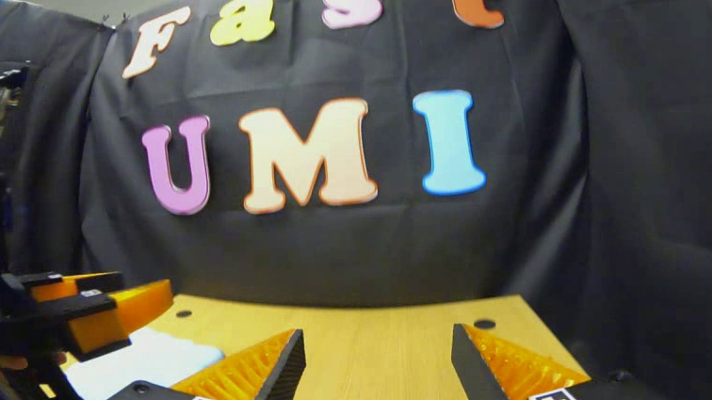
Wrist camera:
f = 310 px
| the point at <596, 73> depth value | 653 millimetres |
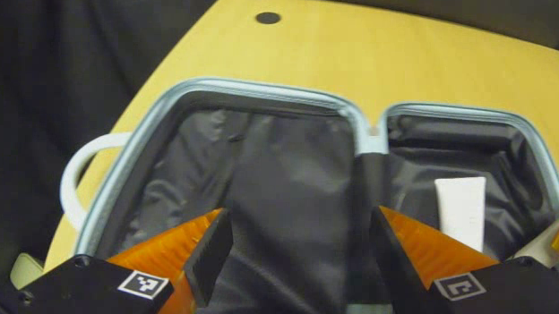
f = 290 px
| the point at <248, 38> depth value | 482 millimetres |
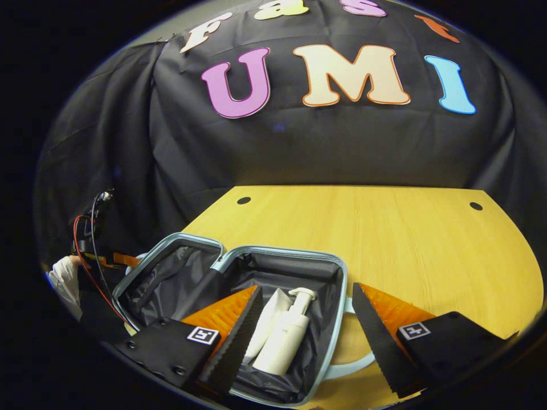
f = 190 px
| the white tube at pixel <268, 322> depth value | 228 millimetres |
